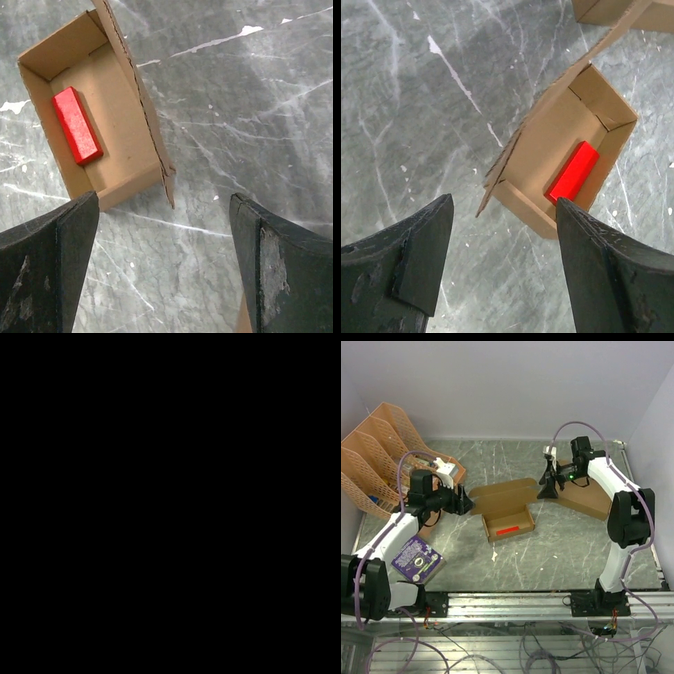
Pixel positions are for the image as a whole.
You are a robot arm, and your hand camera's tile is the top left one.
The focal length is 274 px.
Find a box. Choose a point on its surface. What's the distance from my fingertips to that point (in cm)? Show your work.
Where the fingertips would meet: pixel (168, 195), depth: about 14.9 cm
Box: pixel (113, 104), depth: about 30.5 cm
Ahead = object depth - fingertip depth = 30.5 - 14.9 = 15.6 cm
Right of the fingertips: about -6.5 cm
Down from the fingertips: about -8.4 cm
Distance = sqrt(ahead^2 + right^2 + down^2) = sqrt(15.6^2 + (-6.5)^2 + (-8.4)^2) = 18.9 cm
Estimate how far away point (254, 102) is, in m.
0.273
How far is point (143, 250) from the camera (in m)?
0.274
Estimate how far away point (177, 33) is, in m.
0.304
